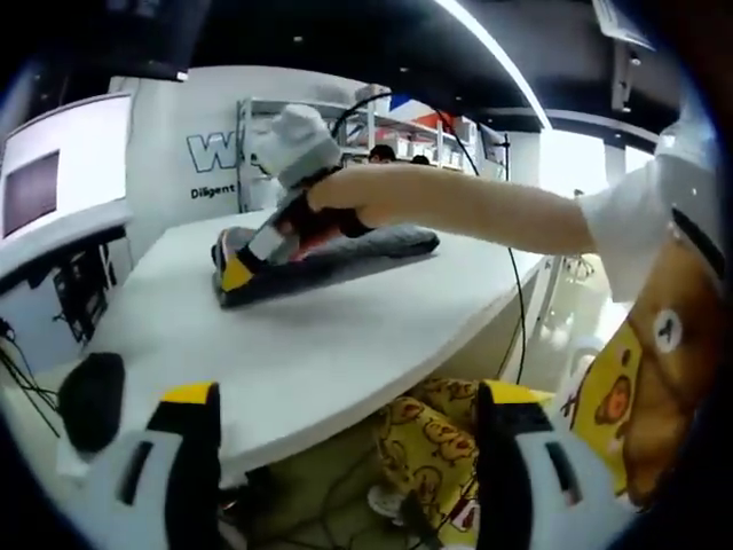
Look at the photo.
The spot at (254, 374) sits 0.5 ft from the camera.
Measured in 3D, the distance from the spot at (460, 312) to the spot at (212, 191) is 9.3 ft.
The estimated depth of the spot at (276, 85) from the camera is 7.4 ft.
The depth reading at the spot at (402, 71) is 10.9 ft.
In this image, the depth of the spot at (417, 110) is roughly 12.9 ft.
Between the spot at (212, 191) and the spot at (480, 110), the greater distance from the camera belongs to the spot at (480, 110).
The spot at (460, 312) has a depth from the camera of 0.8 ft.
